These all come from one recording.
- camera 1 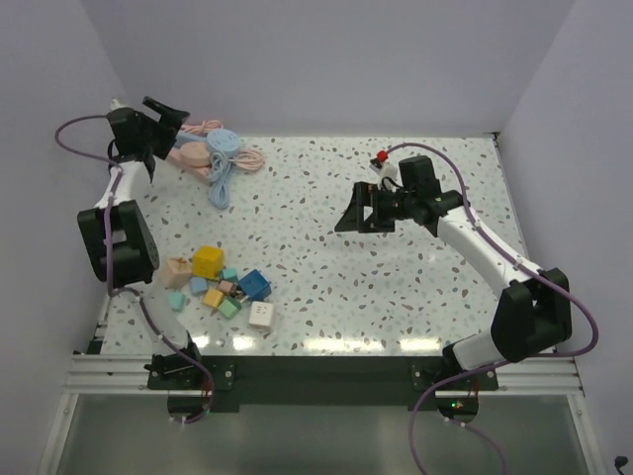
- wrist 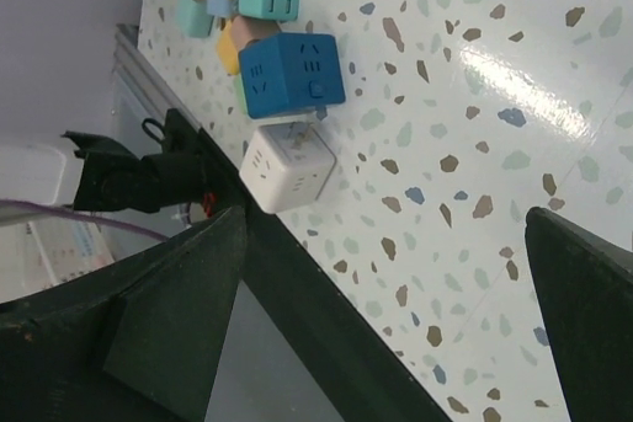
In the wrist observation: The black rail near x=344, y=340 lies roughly 340 mm from the fingertips.
